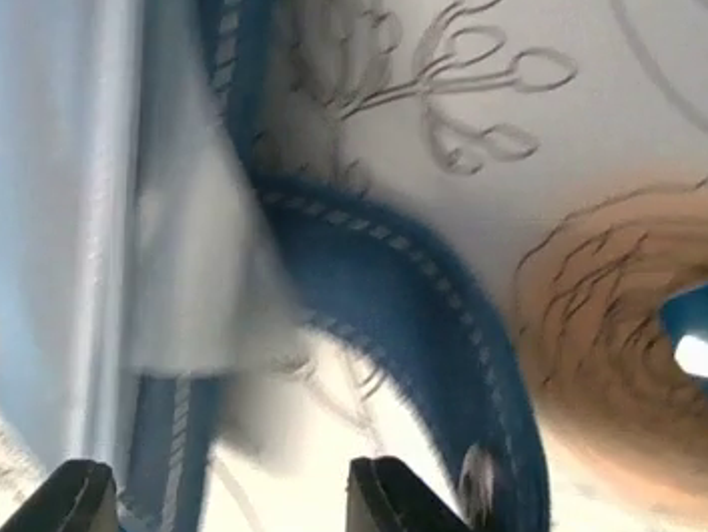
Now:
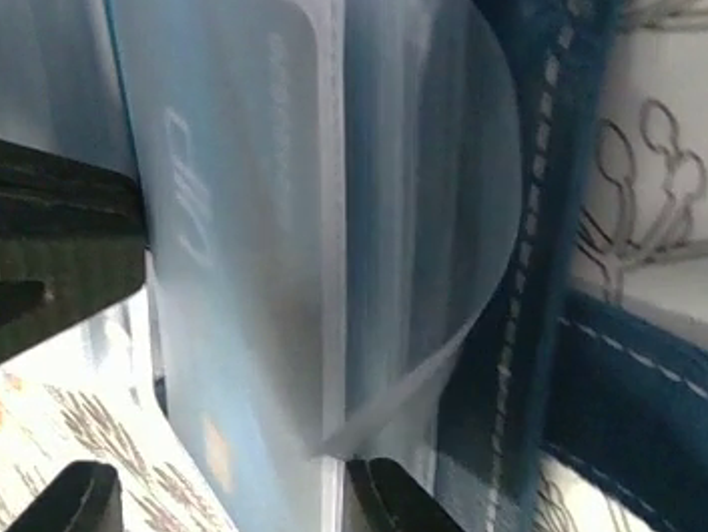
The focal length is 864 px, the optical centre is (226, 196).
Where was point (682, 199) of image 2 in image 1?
[384, 52]
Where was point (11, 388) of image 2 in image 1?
out of view
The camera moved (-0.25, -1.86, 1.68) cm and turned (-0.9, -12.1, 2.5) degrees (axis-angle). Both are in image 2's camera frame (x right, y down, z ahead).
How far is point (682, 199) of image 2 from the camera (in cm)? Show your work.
In image 1: (384, 52)
Lens distortion: small
Corrected for the turn = (384, 52) rotated by (0.9, 12.1, -2.5) degrees = (577, 17)
Disparity in y = 17 − 199 = -182 px
Pixels from centre = 17 − 196 = -179 px
Depth = (focal length × move down − pixels from centre × move ahead) ÷ disparity = (864 × (-1.86) − (-179) × 1.68) ÷ (-182) = (-1607.04 − (-300.72)) ÷ (-182) = -1306.32 ÷ (-182) = 7.2 cm
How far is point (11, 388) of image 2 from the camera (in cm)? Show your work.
In image 1: out of view, so can't triangulate
Depth by eye ≈ 24.1 cm
